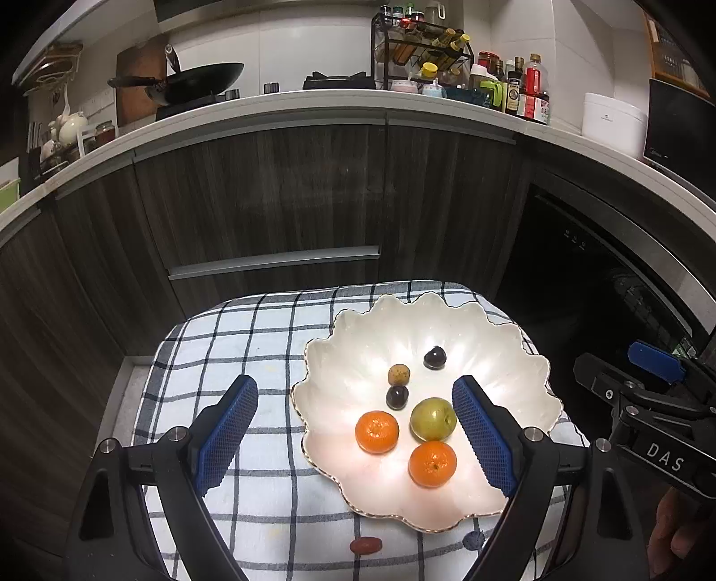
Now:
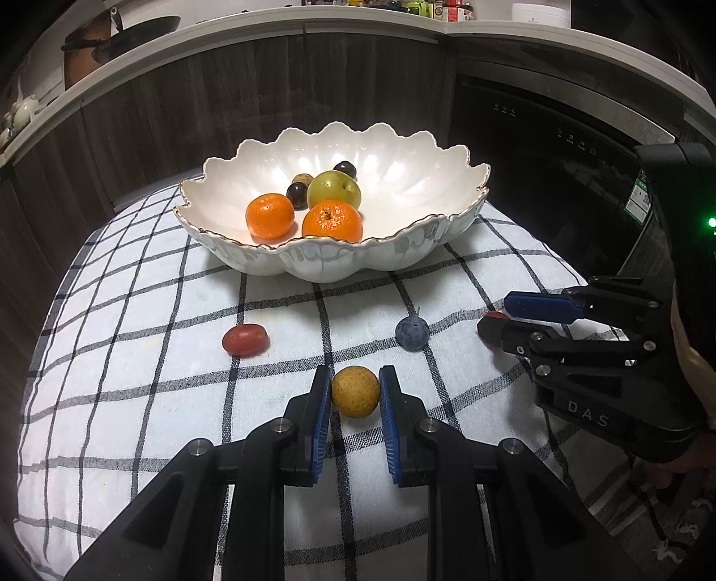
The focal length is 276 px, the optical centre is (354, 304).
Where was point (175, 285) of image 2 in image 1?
[288, 478]
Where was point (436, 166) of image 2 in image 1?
[518, 369]
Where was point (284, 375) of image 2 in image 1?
[392, 566]
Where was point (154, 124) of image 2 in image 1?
[216, 199]
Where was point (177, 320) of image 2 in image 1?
[299, 514]
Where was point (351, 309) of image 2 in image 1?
hidden
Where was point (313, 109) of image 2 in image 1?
[387, 211]
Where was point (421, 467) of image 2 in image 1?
on the gripper
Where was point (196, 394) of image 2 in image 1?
[329, 574]
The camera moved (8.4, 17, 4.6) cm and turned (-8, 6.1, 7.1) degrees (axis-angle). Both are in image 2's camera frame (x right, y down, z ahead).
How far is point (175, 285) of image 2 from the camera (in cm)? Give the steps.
In image 1: (288, 478)
Lens distortion: too large to triangulate
Estimated depth ≈ 20.5 cm
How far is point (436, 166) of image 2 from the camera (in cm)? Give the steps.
In image 1: (518, 369)
Lens distortion: too large to triangulate
Estimated depth ≈ 27.1 cm
